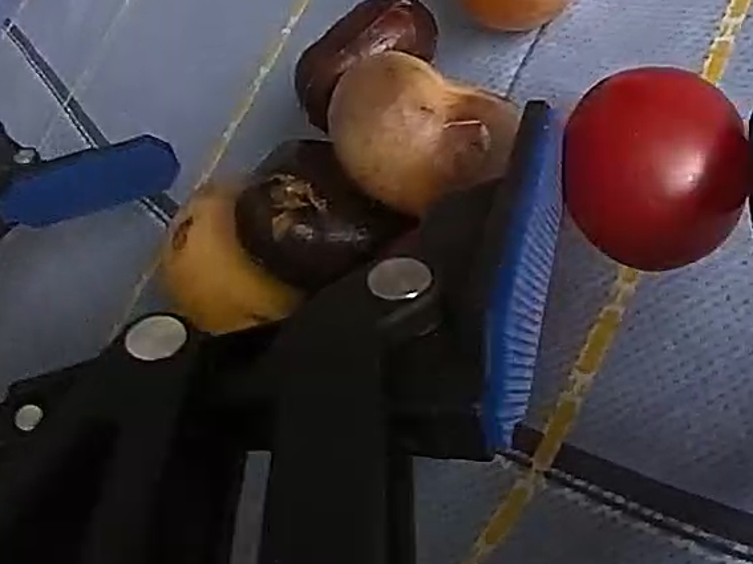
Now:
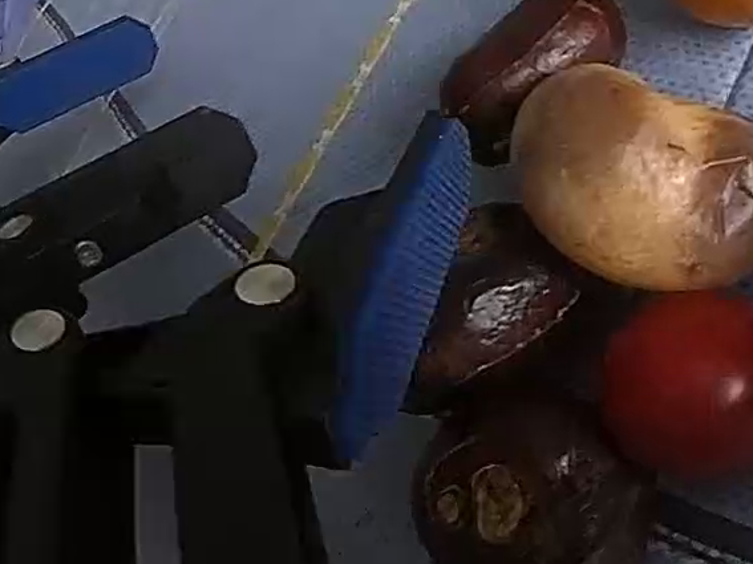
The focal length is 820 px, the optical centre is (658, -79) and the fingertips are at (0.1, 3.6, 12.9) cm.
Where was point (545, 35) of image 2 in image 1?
[364, 31]
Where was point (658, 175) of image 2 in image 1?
[412, 128]
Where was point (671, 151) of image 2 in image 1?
[423, 112]
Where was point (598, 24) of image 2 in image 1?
[406, 24]
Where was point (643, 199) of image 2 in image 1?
[400, 144]
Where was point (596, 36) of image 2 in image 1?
[405, 33]
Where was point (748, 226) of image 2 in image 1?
[478, 171]
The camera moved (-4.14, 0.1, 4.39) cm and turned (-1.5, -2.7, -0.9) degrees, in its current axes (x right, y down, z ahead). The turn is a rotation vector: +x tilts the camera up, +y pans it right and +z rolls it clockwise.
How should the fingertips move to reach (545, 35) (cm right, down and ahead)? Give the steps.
In image 1: (364, 31)
Lens distortion: too large to triangulate
Depth by eye ≈ 14.4 cm
Right of the camera = (x - centre x) * depth / focal length = (545 - 658) * 14.4 / 820 = -2.0 cm
Down from the camera = (y - centre y) * depth / focal length = (35 - (-79)) * 14.4 / 820 = 2.0 cm
Offset = (right, down, depth) - fingertips = (-2.0, 2.0, 14.4) - (0.1, 3.6, 12.9) = (-2.1, -1.6, 1.5) cm
Between the fingers? no
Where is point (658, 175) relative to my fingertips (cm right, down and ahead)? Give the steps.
In image 1: (412, 128)
Lens distortion: too large to triangulate
Depth by eye ≈ 11.1 cm
Right of the camera ≈ 0.0 cm
Down from the camera ≈ 3.6 cm
Offset = (right, down, depth) - fingertips = (0.0, 3.6, 11.1) - (0.1, 3.6, 12.9) = (-0.1, 0.0, -1.8) cm
Between the fingers? yes
